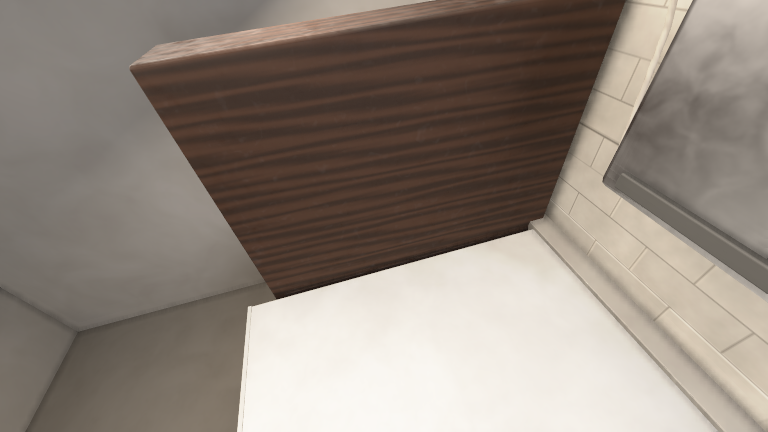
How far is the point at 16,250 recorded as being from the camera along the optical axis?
1.755 metres

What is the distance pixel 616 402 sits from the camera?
91.2 cm

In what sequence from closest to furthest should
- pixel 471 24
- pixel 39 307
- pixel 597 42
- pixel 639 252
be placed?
pixel 471 24
pixel 597 42
pixel 639 252
pixel 39 307

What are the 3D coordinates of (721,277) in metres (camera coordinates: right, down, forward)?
(0.946, 0.172, 0.828)

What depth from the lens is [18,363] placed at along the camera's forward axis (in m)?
1.880

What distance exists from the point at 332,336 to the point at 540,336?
2.543 feet

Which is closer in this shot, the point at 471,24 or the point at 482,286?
the point at 471,24

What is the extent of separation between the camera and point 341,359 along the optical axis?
42.67 inches

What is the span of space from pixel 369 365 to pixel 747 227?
3.302ft

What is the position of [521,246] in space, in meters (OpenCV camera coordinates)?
(0.643, 0.143, 1.382)

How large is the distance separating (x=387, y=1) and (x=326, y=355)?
1.606 metres

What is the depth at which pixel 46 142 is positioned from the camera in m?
1.441

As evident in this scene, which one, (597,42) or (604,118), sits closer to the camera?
(597,42)

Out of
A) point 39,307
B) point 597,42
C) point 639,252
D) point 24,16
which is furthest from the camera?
point 39,307

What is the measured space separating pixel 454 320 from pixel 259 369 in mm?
752

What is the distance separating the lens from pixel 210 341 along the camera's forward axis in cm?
214.5

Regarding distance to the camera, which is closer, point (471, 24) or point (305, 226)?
point (471, 24)

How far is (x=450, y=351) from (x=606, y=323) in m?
0.587

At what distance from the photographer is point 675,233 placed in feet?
1.898

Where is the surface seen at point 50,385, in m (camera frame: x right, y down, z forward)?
(-2.281, 1.159, 2.021)

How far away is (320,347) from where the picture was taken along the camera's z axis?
1.124 metres

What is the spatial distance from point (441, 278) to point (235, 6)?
1495 millimetres

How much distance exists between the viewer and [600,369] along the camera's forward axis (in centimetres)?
98.2
